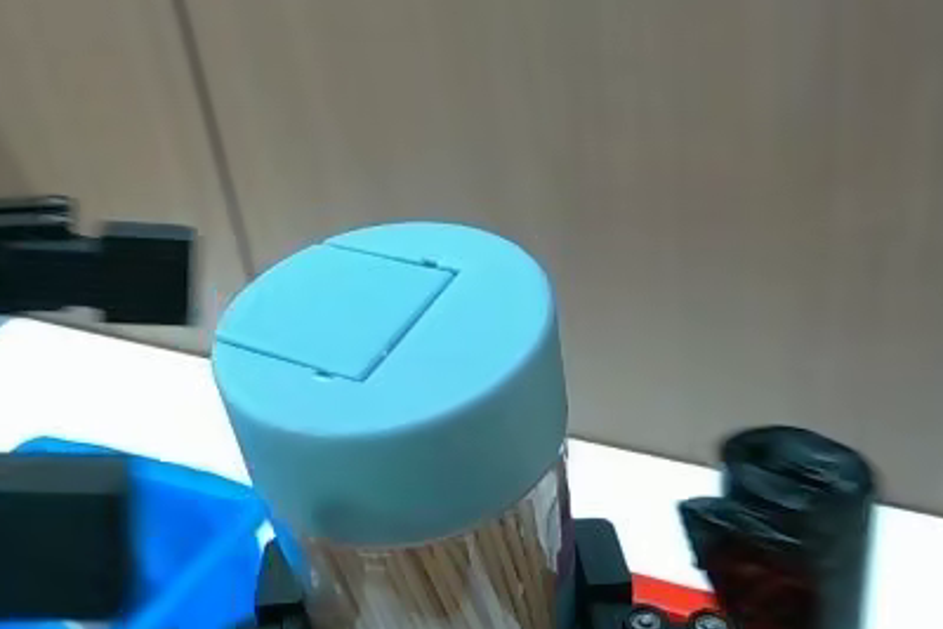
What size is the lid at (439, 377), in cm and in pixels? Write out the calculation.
Actual span ≈ 4.1 cm
Edges: (226, 408), (560, 360)
Apparent span = √((560 − 226)² + (408 − 360)²) = 337 px
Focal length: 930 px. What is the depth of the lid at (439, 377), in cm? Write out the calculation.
Depth = focal length × actual span ÷ apparent span = 930 × 4.1 ÷ 337 = 11.3 cm
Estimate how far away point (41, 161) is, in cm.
73.3
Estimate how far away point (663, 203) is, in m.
0.470
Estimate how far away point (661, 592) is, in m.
0.361
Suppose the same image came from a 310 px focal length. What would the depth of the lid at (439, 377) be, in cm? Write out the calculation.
Depth = focal length × actual span ÷ apparent span = 310 × 4.1 ÷ 337 = 3.8 cm
